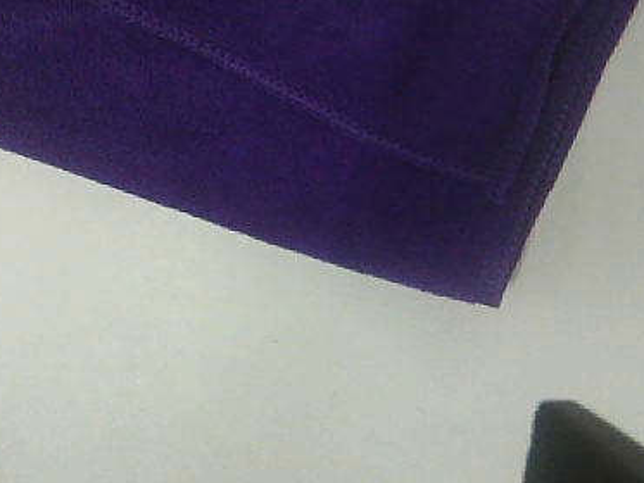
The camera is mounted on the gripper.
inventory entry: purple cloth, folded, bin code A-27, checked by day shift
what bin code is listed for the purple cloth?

the bin code listed is A-27.

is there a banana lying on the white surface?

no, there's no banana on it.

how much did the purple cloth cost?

can't tell from the photo

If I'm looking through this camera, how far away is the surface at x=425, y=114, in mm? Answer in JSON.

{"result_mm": 242}

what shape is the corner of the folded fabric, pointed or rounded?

pointed

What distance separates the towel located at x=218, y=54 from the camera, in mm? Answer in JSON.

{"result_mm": 241}

